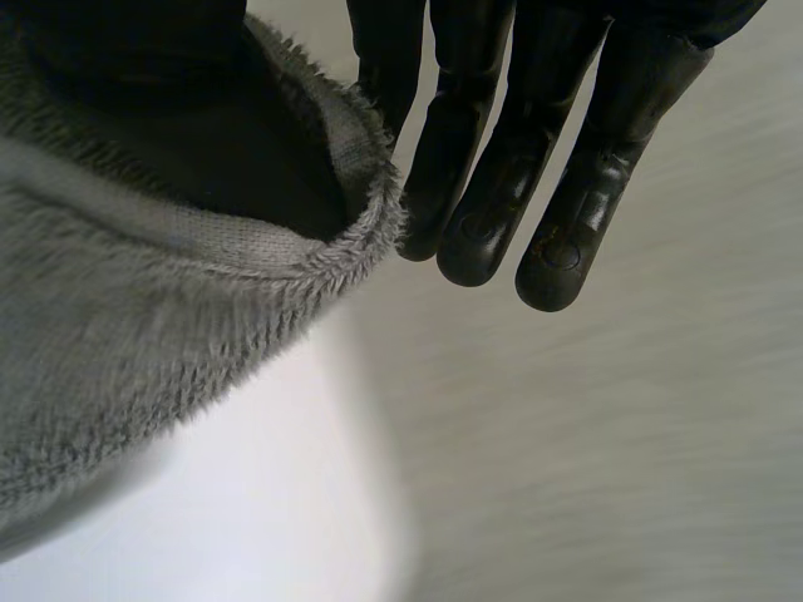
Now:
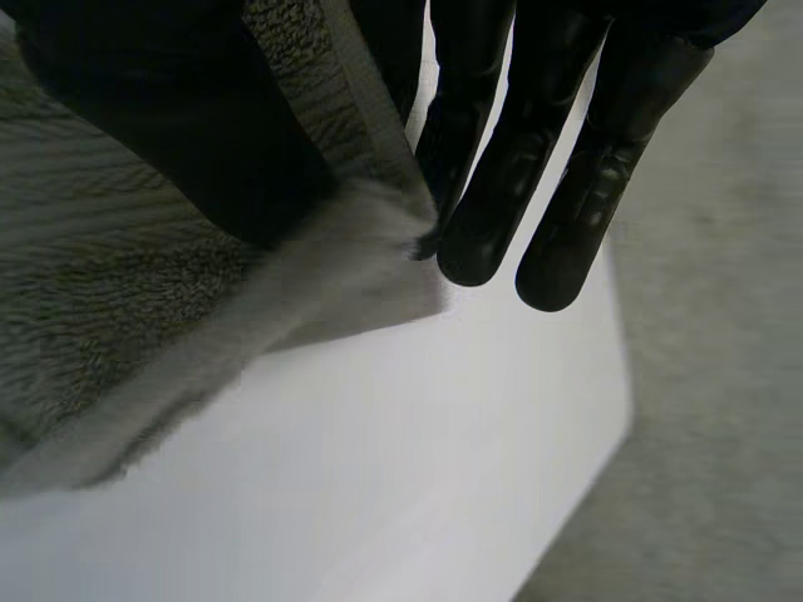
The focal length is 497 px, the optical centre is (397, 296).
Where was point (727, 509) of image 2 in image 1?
out of view
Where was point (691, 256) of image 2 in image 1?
[473, 397]
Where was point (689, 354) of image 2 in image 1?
[486, 481]
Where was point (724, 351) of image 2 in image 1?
[512, 476]
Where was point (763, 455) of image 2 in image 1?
[556, 562]
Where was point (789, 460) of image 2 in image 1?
[575, 563]
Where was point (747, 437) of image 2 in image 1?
[542, 548]
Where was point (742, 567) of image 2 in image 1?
out of view
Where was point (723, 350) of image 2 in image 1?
[511, 475]
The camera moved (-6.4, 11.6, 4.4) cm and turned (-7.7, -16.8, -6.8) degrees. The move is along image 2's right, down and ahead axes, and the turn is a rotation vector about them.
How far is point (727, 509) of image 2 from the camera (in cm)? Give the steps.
Same point in image 1: out of view, so can't triangulate
Estimated depth ≈ 59.9 cm
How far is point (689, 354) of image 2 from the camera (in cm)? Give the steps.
Same point in image 1: (486, 481)
Lens distortion: small
Corrected for the turn = (486, 481) rotated by (7.7, 16.8, 6.8) degrees = (621, 440)
Parallax in y = 440 − 354 = 86 px
Pixels from centre = 440 − 296 = 144 px
Depth = (focal length × move down − pixels from centre × move ahead) / parallax = (497 × 11.6 − 144 × 4.4) / 86 = (5765.2 − 633.6) / 86 = 5131.6 / 86 = 59.7 cm
